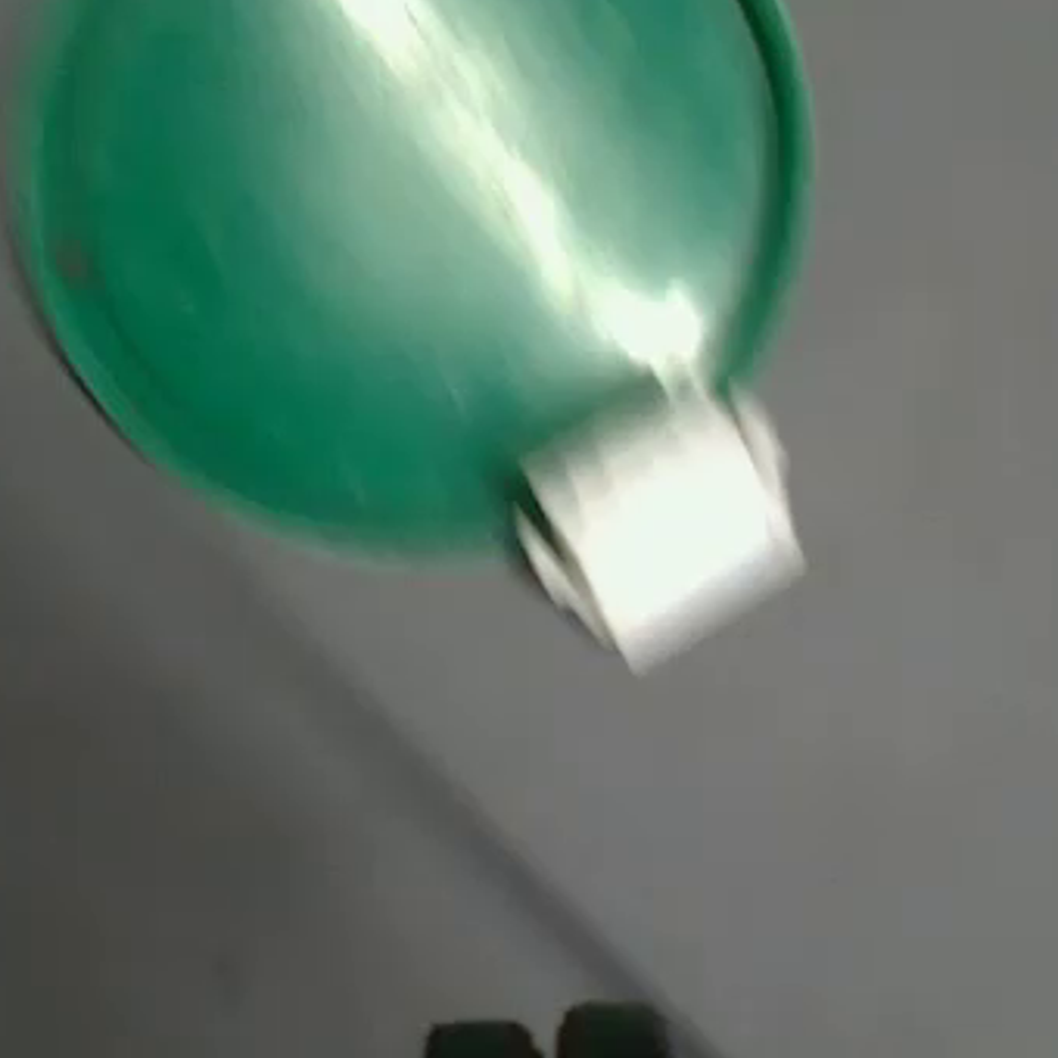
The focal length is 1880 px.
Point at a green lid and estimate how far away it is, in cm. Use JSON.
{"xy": [396, 178], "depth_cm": 21.1}
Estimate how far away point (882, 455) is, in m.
0.232
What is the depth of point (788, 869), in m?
0.241
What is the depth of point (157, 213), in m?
0.208
